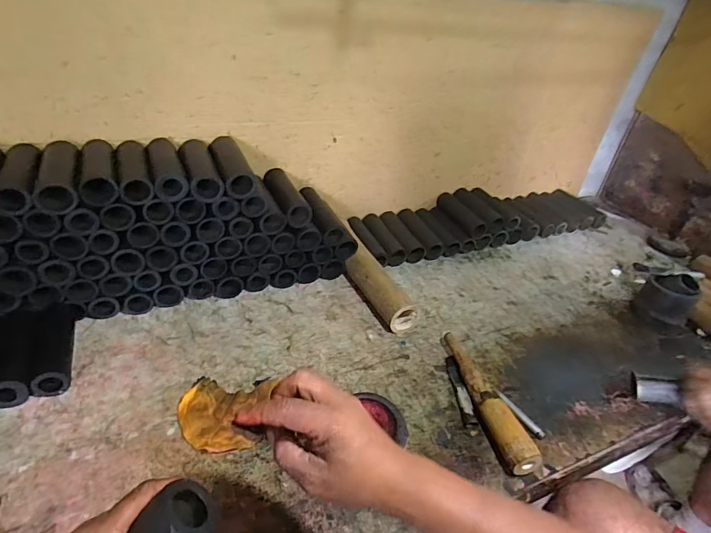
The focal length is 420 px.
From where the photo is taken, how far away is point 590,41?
3.608ft

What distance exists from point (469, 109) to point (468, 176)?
0.650ft

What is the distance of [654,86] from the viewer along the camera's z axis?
4.306ft

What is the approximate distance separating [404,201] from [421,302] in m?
0.356

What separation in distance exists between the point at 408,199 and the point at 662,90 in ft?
2.821

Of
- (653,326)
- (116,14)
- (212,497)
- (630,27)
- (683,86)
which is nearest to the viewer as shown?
(212,497)

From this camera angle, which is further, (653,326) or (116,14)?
(653,326)

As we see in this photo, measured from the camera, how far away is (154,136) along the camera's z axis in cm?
85.9

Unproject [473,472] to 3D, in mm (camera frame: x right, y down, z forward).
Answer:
(177, 309, 634)

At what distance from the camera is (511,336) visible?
910 mm

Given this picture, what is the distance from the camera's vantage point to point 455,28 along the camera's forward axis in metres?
0.973

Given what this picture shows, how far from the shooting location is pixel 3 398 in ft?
2.060

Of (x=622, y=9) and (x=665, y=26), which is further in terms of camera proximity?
(x=665, y=26)

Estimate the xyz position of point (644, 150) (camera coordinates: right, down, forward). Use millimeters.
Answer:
(932, -374, 1362)

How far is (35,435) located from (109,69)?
0.626 m

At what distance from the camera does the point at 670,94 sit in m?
1.262

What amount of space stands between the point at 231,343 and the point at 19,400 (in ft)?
1.058

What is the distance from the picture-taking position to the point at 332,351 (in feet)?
2.661

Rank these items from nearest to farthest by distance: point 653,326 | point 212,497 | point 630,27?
point 212,497 → point 653,326 → point 630,27

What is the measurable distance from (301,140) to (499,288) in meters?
0.605

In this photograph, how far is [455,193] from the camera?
125.8cm

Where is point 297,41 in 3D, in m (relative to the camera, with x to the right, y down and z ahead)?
(-0.118, -0.460, 0.863)

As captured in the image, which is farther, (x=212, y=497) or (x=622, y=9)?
(x=622, y=9)
